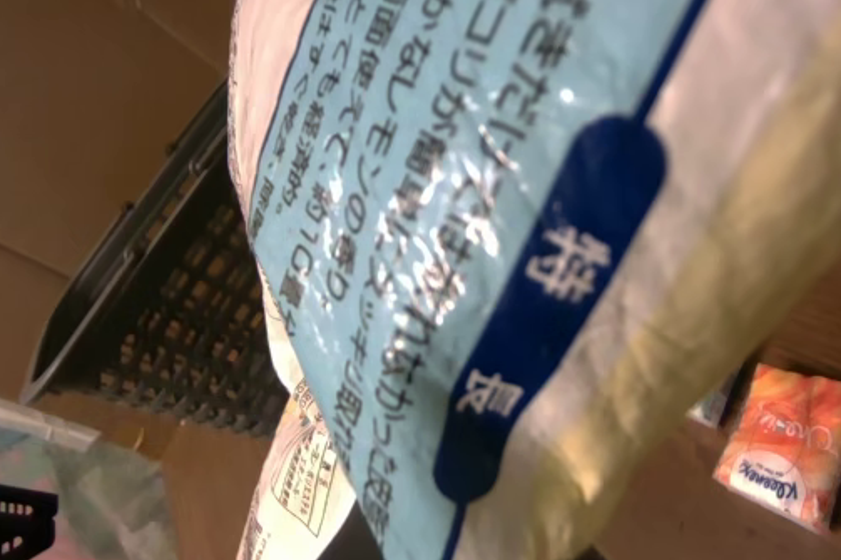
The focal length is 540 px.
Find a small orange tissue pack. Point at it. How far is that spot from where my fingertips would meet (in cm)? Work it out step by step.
Where the fingertips would meet: pixel (437, 457), depth ≈ 9.5 cm
Small orange tissue pack: pixel (783, 462), depth ≈ 27.5 cm
Ahead = object depth − fingertip depth = 27.5 − 9.5 = 18.0 cm
Right of the fingertips ≈ 17.7 cm
Down from the fingertips ≈ 7.0 cm
Straight-line distance = √(ahead² + right² + down²) = √(18.0² + 17.7² + 7.0²) = 26.2 cm
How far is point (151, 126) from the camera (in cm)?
81.1
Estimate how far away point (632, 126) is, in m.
0.053
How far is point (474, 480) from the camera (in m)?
0.064
